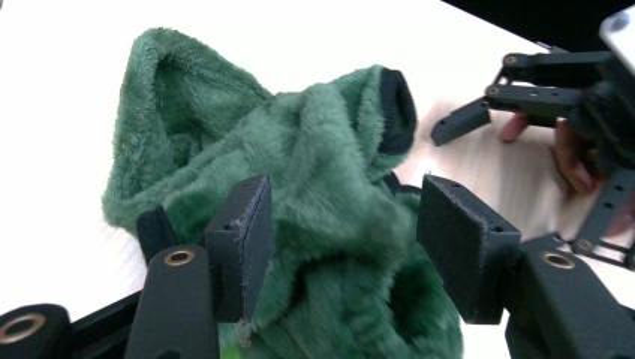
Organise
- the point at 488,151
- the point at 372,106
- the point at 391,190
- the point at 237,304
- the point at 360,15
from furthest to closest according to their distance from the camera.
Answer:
the point at 360,15 → the point at 488,151 → the point at 391,190 → the point at 372,106 → the point at 237,304

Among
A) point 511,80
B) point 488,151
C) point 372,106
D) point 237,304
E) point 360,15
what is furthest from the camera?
point 360,15

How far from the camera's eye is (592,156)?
0.223 m

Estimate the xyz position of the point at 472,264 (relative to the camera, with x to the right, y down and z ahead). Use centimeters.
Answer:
(3.5, 1.9, 7.4)

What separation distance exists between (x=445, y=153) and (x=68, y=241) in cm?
24.4

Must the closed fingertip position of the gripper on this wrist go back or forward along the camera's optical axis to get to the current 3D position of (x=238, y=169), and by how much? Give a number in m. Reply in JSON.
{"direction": "forward", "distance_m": 0.036}

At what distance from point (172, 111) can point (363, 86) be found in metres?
0.106

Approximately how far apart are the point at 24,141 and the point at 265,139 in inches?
6.06

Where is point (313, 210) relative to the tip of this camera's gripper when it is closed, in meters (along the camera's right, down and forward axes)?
(-0.011, 0.005, 0.016)

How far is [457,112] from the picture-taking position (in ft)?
0.722

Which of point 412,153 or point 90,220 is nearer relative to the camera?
point 90,220

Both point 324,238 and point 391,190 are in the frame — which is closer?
point 324,238

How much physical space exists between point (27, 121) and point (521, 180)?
33.4cm

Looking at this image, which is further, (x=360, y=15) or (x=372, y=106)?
(x=360, y=15)

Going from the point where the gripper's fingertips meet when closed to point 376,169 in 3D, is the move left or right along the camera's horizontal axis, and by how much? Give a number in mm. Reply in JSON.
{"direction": "right", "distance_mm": 22}

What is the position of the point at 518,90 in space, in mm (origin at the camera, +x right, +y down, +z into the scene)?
(128, -57, 205)

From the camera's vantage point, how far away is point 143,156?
166mm

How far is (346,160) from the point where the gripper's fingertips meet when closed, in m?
0.022

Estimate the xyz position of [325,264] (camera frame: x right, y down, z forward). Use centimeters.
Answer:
(0.3, 3.4, 13.0)

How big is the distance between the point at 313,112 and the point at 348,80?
37mm

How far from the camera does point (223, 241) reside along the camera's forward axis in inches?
2.77

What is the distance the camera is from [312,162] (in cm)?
13.5

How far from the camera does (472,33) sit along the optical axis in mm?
311

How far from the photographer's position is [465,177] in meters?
0.235

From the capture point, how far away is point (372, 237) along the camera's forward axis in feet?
0.397

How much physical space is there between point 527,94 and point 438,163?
70 mm

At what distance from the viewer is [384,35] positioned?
28.8 centimetres
